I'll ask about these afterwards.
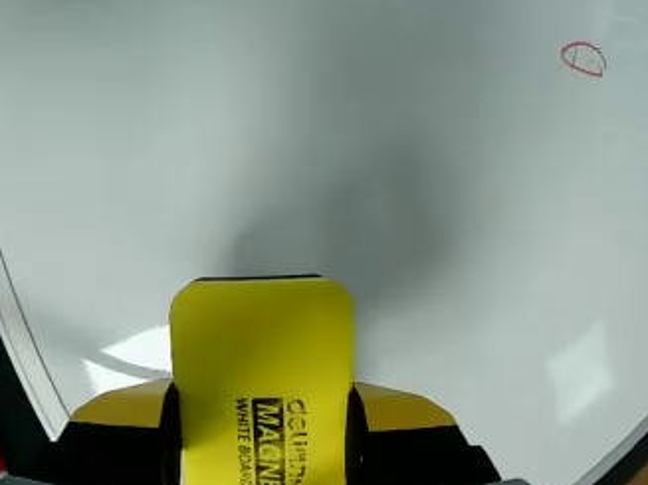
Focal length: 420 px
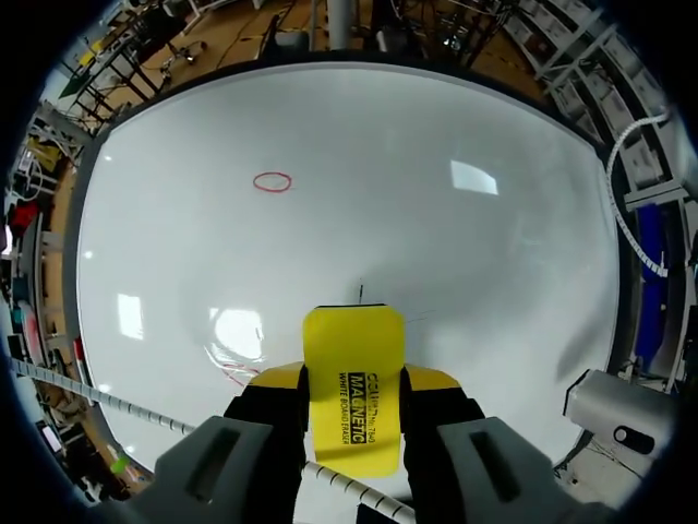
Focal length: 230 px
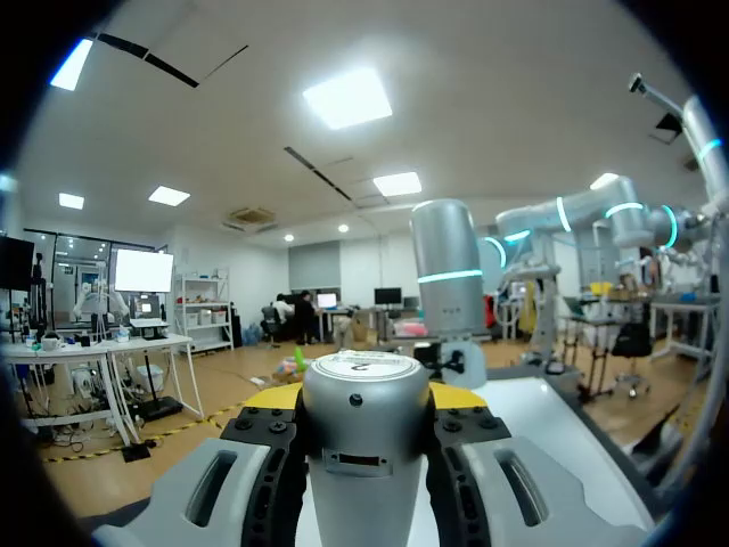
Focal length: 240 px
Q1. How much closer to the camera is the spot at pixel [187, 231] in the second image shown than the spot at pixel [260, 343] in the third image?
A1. 480.2 cm

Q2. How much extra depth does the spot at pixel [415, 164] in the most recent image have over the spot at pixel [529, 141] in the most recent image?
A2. 79.5 cm

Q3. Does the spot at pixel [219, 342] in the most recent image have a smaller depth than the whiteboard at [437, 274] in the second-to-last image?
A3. No

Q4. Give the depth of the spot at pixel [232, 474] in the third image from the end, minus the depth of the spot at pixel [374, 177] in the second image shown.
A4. -8.0 cm

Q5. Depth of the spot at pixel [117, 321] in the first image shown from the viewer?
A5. 16.2 cm

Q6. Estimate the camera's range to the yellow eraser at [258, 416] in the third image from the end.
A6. 9.3 cm

